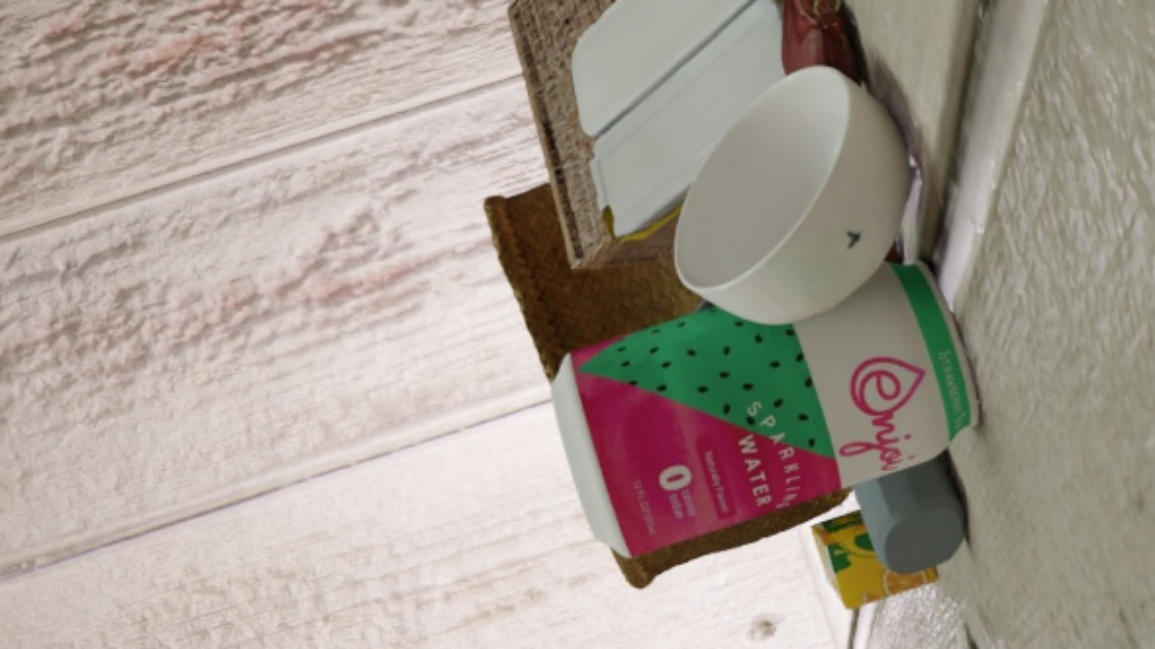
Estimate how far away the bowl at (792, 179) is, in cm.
72.2
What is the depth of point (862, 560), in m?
1.109
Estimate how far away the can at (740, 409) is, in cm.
75.6
